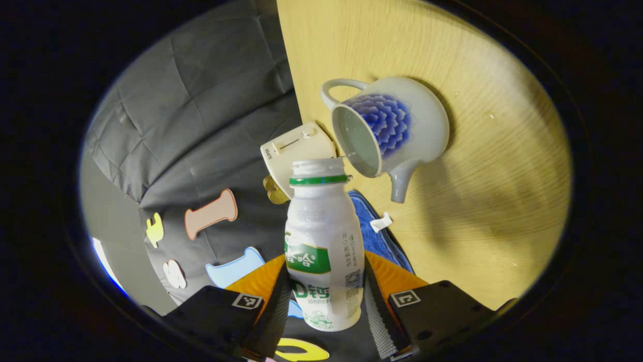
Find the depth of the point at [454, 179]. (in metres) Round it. Approximately 0.12 metres.
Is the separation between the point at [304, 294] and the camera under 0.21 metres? Yes.
